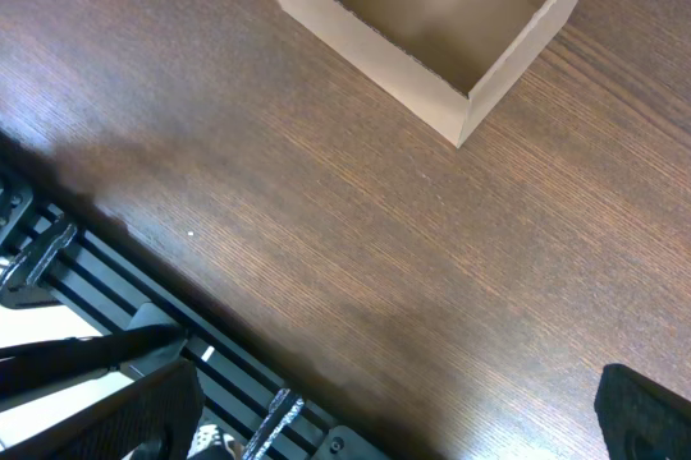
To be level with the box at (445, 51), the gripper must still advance 29.7 centimeters.
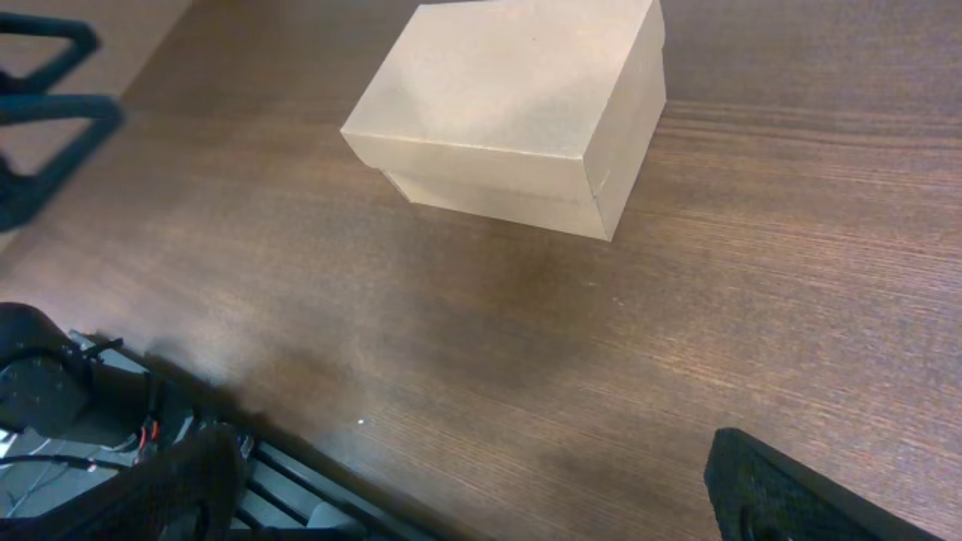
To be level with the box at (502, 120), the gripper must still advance 24.7 centimeters.
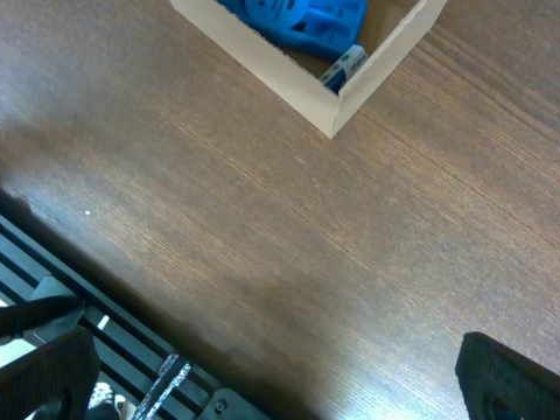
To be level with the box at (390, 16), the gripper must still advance 30.5 centimeters.
